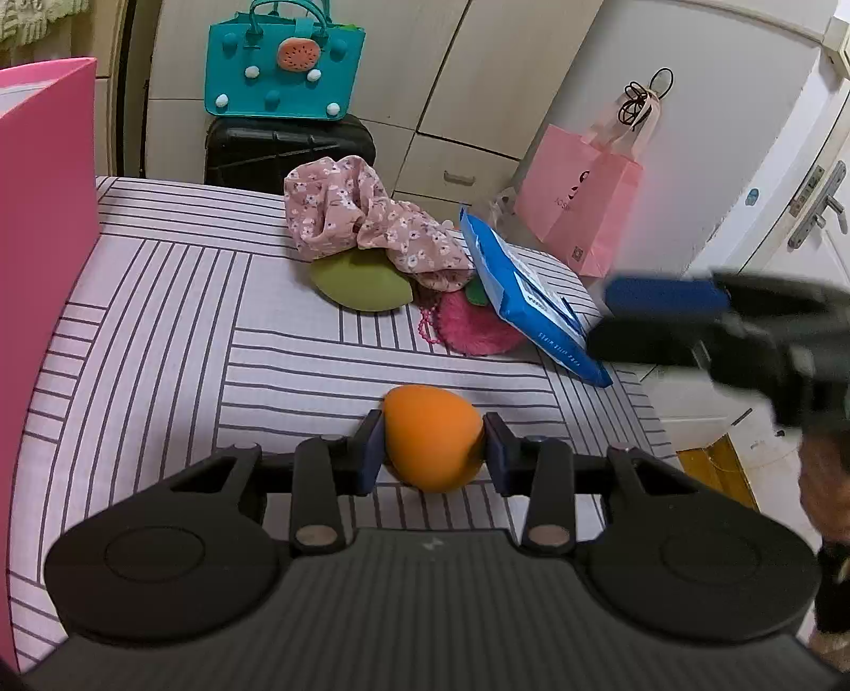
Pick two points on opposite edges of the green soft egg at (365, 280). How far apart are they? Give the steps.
Physical size ~ 4.1 cm
Endpoints: (323, 294), (397, 271)
Apparent size = sqrt((397 - 323)**2 + (294 - 271)**2) = 77 px
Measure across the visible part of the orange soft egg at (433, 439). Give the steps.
Physical size ~ 4.1 cm
Endpoints: (433, 387), (433, 493)
Apparent size = 493 - 387 = 106 px
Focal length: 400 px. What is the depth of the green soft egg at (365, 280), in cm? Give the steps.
Depth = focal length * physical size / apparent size = 400 * 4.1 / 77 = 21.3 cm
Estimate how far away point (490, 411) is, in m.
0.204
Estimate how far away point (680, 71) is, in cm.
58.2
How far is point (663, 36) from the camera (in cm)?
60.9
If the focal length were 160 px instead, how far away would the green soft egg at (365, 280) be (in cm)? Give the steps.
Depth = focal length * physical size / apparent size = 160 * 4.1 / 77 = 8.5 cm
